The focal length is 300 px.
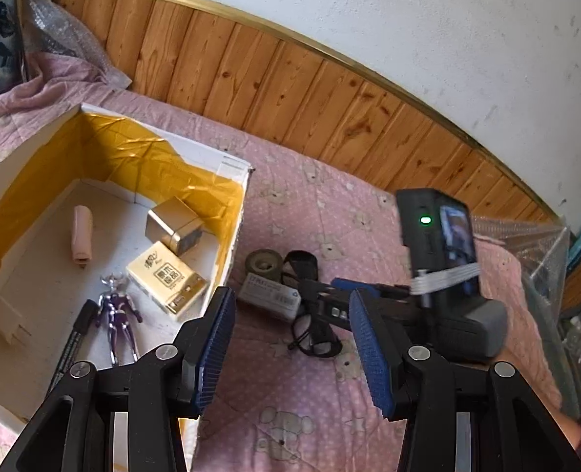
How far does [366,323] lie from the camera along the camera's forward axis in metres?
0.099

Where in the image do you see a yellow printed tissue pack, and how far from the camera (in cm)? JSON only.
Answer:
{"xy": [166, 278], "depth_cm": 28.8}

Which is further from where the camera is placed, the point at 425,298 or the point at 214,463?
the point at 214,463

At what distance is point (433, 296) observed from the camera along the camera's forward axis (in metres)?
0.164

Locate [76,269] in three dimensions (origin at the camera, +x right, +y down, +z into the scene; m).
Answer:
(-0.228, 0.040, 0.263)

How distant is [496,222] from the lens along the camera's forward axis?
29.43 inches

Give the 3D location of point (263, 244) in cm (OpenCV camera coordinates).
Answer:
(-3.7, 1.2, 42.0)

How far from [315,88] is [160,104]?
318mm

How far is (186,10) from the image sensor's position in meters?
0.430

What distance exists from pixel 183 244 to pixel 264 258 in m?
0.109

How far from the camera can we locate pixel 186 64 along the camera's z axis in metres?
0.512

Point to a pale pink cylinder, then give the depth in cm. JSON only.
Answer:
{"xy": [83, 237], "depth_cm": 25.9}

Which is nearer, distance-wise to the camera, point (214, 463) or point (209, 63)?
point (214, 463)

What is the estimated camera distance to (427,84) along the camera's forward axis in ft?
1.719

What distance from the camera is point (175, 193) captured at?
0.344 m

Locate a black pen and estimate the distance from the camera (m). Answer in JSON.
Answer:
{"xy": [73, 344], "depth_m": 0.209}

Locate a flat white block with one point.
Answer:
[2, 317]

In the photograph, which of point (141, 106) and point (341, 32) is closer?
point (341, 32)

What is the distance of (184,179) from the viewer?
33.3 centimetres

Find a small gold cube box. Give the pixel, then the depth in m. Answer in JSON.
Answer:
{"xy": [174, 225], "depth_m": 0.310}

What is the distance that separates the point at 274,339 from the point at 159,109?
18.92 inches

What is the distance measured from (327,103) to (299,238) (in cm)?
30.0
